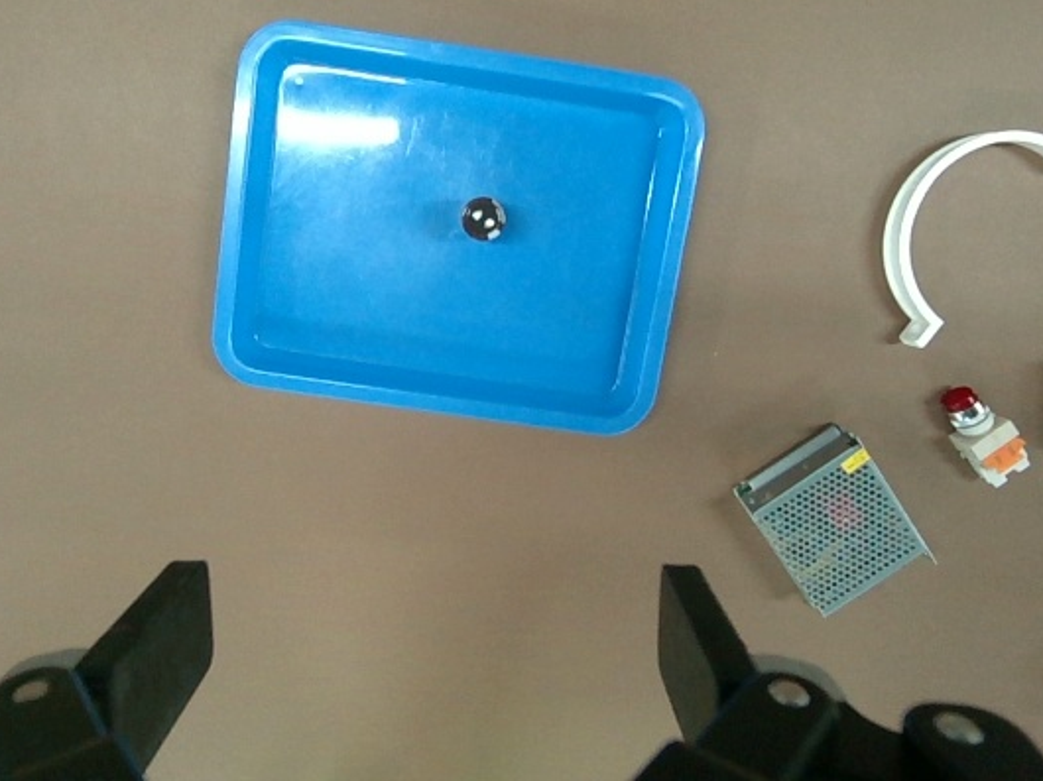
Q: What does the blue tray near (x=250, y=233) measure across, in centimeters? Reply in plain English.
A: Probably around 33 cm.
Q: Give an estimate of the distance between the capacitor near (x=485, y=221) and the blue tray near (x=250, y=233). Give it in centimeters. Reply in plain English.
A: Best guess: 18 cm.
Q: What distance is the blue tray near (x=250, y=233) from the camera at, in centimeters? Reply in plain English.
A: 57 cm from the camera.
